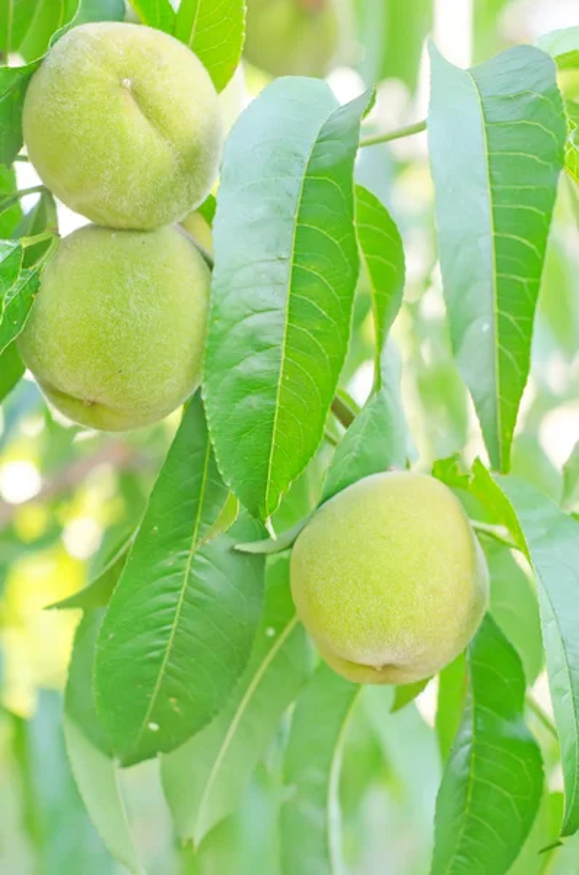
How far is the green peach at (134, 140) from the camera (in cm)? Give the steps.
Edges: (121, 22), (121, 230)
Real span ≈ 5.6 cm
Span in the image = 230 - 22 = 208 px
Focal length ≈ 2690 px
Distance = focal length × real span / span in the image = 2690 × 5.6 / 208 = 72.4 cm
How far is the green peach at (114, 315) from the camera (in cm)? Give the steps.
Edges: (112, 229), (112, 431)
Real span ≈ 5.5 cm
Span in the image = 431 - 229 = 202 px
Distance = focal length × real span / span in the image = 2690 × 5.5 / 202 = 73.2 cm
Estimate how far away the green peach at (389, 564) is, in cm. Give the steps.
Edges: (391, 472), (391, 684)
Real span ≈ 5.9 cm
Span in the image = 684 - 472 = 212 px
Distance = focal length × real span / span in the image = 2690 × 5.9 / 212 = 74.9 cm
